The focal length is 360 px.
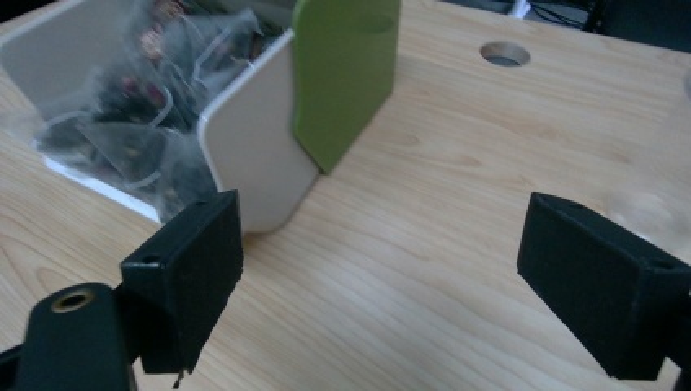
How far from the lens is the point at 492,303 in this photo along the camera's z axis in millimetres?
199

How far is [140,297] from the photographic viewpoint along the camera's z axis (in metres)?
0.063

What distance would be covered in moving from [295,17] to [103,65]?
0.138 m

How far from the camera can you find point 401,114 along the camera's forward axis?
30.5 centimetres

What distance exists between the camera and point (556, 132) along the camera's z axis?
28.7 centimetres

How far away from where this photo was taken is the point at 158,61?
0.210m

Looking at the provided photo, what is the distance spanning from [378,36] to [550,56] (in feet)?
0.709

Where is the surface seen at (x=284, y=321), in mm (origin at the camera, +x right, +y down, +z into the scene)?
(-34, 70, 196)

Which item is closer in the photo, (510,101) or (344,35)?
(344,35)

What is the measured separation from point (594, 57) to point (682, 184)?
0.223 meters

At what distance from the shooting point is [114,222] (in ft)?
0.795

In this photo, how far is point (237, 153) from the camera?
0.523 ft

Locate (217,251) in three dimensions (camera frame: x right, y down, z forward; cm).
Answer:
(-2.9, 1.3, 8.2)

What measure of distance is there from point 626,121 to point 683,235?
132 mm

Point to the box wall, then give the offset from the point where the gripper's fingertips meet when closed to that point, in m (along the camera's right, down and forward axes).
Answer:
(256, 163), offset (-0.053, -0.022, 0.065)

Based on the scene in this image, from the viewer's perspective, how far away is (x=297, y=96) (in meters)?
0.187

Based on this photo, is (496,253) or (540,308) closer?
(540,308)

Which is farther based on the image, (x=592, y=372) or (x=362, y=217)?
(x=362, y=217)

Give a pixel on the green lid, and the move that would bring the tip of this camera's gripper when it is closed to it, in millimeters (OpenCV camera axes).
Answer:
[346,65], offset (-8, -88, 111)
